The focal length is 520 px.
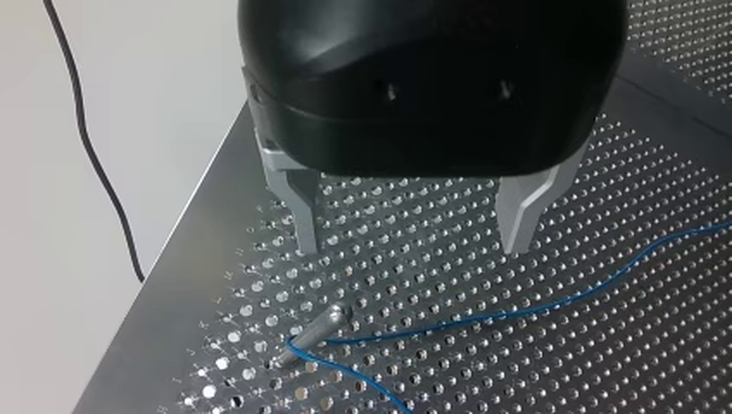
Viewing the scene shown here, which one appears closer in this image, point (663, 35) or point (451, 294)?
point (451, 294)

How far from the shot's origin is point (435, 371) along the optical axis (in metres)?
0.417

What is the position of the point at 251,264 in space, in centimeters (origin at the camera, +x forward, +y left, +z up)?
(40.1, 9.2, -3.2)

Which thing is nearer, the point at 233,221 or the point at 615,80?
the point at 233,221

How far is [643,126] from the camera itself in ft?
1.969

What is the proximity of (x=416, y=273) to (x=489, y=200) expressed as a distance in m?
0.108

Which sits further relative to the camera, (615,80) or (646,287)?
(615,80)

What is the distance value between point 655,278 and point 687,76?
0.979 feet

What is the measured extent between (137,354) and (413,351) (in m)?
0.201

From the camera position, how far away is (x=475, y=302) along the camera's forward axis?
1.478 feet

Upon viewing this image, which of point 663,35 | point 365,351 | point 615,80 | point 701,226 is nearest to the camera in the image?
point 365,351

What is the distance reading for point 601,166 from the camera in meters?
0.556

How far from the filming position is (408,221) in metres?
0.458

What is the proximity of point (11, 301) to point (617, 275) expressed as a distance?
645 millimetres

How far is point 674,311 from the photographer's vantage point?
522 mm

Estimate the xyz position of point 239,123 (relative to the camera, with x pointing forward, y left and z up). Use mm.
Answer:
(440, 111, 84)

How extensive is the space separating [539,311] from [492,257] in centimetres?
6.2

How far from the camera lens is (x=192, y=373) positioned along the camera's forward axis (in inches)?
14.23

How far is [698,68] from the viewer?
2.219 ft

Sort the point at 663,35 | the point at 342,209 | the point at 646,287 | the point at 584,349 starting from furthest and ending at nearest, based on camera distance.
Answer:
the point at 663,35 → the point at 646,287 → the point at 584,349 → the point at 342,209

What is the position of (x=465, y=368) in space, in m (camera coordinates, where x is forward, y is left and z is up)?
(0.426, -0.076, -0.118)

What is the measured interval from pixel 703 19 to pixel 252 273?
70.9 centimetres

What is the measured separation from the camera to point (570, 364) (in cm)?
45.9
